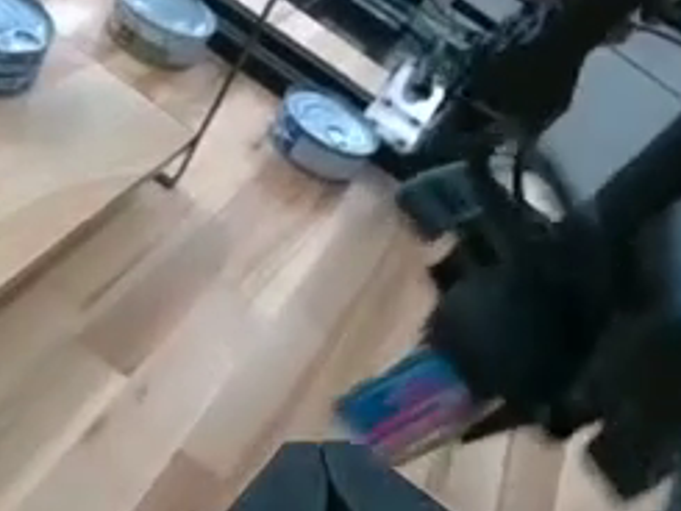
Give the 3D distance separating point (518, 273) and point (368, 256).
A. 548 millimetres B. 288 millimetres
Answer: B
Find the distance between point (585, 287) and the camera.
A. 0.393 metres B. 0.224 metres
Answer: A
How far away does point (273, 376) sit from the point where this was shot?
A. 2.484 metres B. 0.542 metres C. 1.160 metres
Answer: B
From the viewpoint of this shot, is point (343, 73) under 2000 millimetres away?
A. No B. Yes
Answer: B
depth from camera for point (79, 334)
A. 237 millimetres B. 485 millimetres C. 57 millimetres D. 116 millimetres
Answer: B
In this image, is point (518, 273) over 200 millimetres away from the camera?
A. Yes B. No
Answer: A
